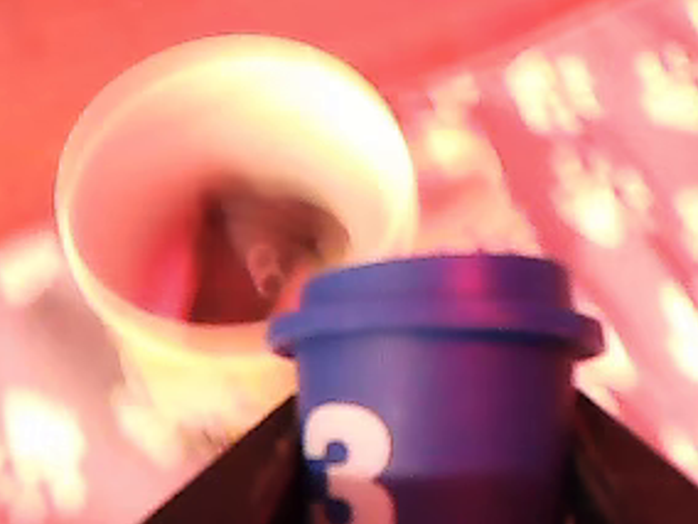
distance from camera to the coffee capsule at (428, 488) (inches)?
4.0
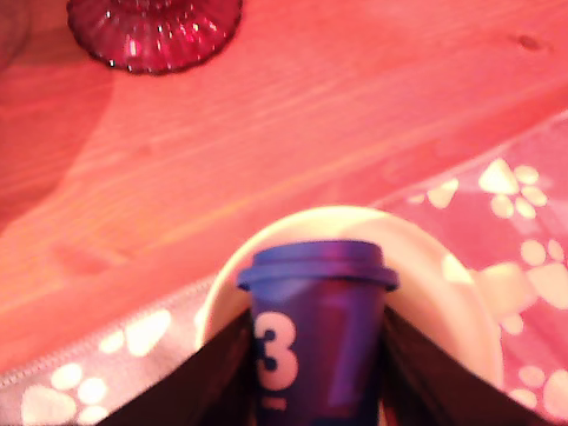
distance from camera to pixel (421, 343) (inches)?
4.1
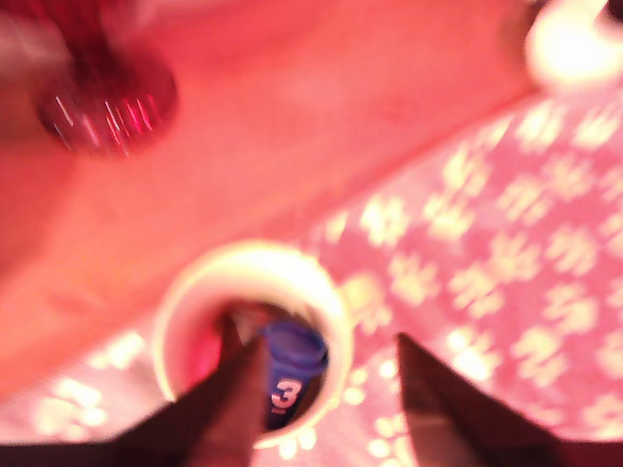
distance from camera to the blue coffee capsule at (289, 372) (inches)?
8.9
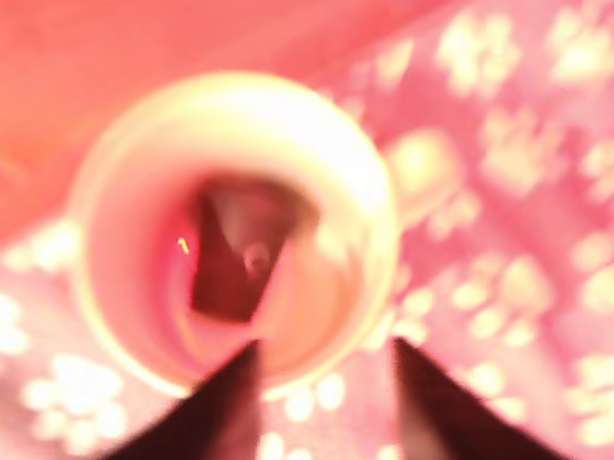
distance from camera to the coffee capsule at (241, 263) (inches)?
10.7
